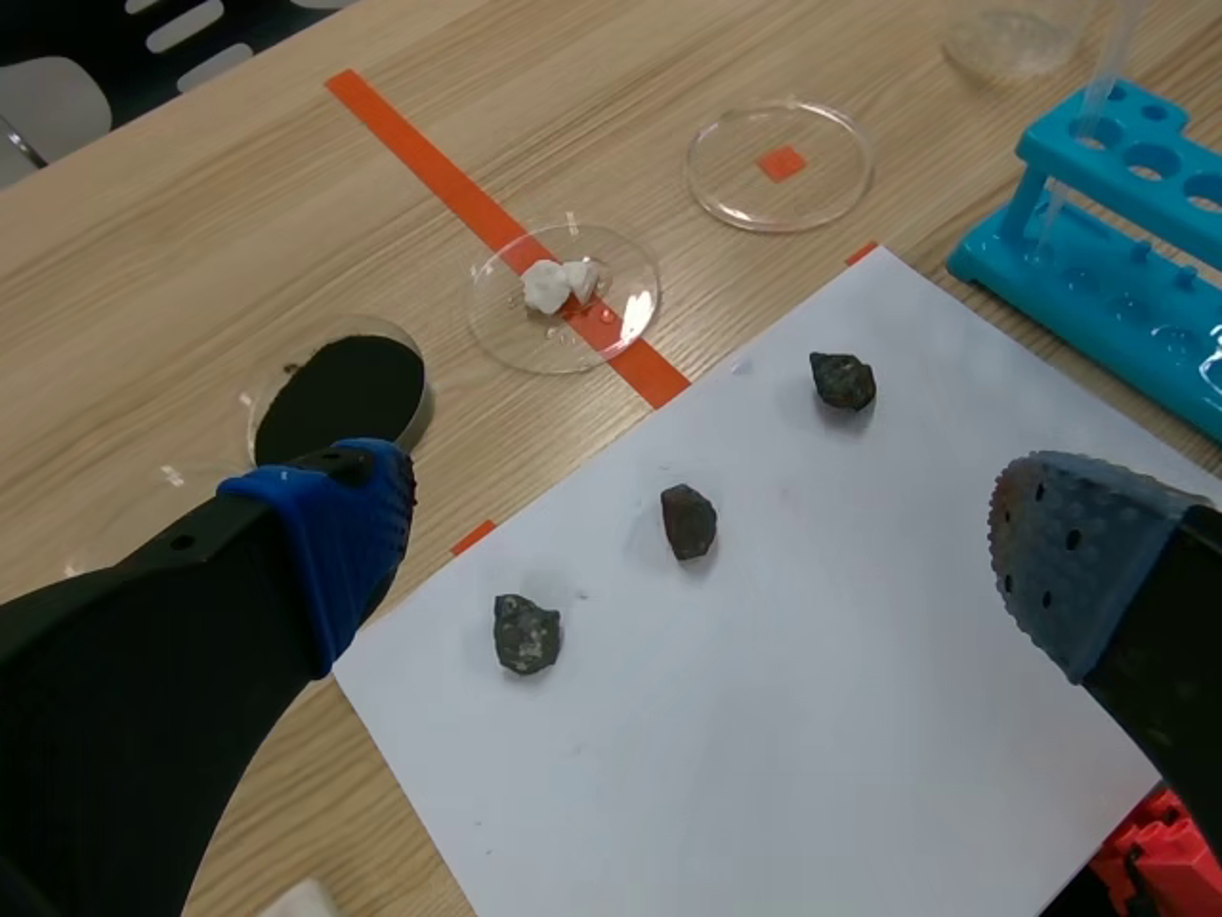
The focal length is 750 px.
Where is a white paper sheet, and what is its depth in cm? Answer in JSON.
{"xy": [812, 721], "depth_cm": 25.1}
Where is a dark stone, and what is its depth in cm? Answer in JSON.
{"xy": [524, 629], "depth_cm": 25.9}
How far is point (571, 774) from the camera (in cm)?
25.1
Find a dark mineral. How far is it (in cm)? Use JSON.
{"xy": [842, 377], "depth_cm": 29.3}
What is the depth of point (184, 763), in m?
0.074
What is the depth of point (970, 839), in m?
0.229
